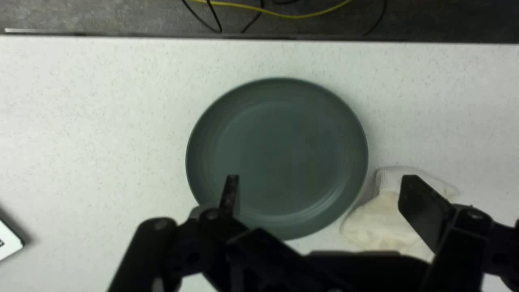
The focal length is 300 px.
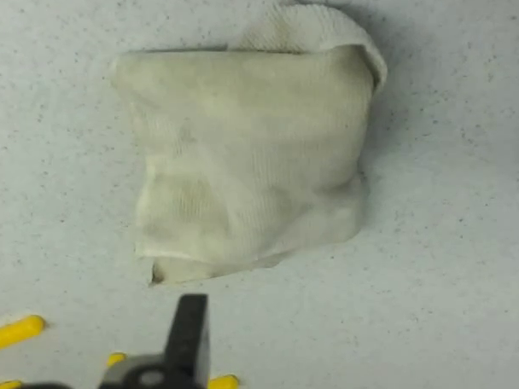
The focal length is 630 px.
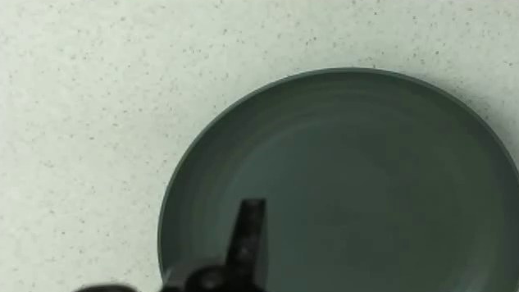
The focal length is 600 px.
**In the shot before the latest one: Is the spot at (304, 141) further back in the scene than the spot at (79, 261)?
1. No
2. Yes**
1

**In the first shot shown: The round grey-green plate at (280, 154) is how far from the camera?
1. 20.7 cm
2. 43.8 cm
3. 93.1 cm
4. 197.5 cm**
2

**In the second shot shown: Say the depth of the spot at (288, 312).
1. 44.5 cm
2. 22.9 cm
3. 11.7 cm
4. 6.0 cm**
1

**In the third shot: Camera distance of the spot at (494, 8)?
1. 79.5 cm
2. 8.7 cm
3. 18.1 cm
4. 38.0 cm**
4

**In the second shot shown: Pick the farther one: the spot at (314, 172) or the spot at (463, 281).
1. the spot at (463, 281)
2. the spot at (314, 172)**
1

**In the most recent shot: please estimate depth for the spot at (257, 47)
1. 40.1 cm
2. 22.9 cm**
1

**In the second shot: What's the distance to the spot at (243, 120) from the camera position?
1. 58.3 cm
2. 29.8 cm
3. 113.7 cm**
2

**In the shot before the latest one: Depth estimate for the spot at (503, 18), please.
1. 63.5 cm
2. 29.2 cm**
2

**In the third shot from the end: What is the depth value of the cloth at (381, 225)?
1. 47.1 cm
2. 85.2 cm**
1

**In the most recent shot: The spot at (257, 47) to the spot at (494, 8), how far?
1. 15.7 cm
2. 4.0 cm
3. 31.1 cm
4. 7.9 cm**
1

